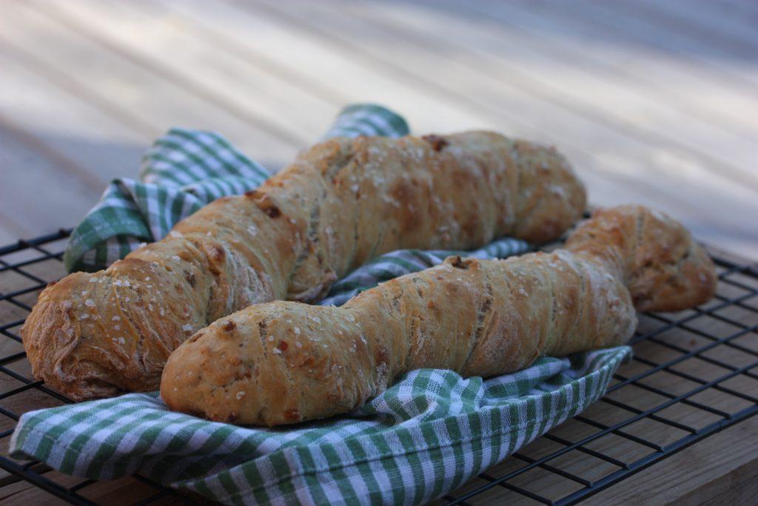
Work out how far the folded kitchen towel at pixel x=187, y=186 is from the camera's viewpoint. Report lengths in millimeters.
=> Approximately 844 mm.
